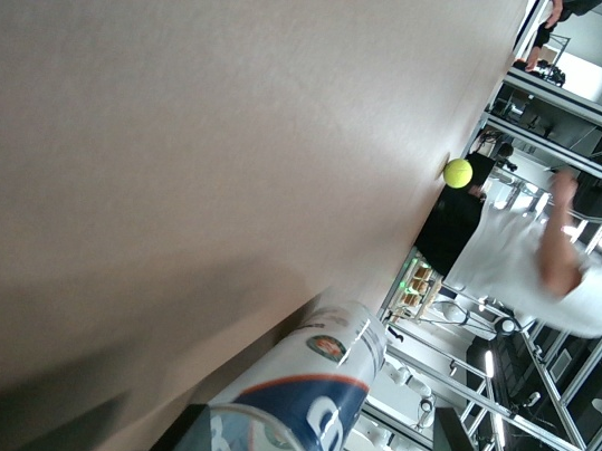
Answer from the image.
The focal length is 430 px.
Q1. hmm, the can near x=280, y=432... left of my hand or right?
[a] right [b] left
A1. [b]

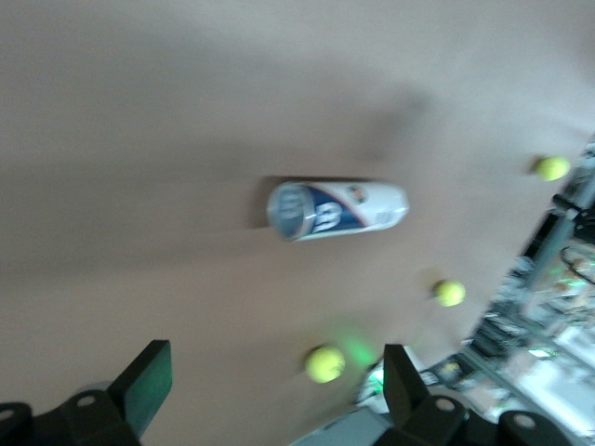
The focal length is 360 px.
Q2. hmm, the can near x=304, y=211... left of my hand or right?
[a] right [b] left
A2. [a]

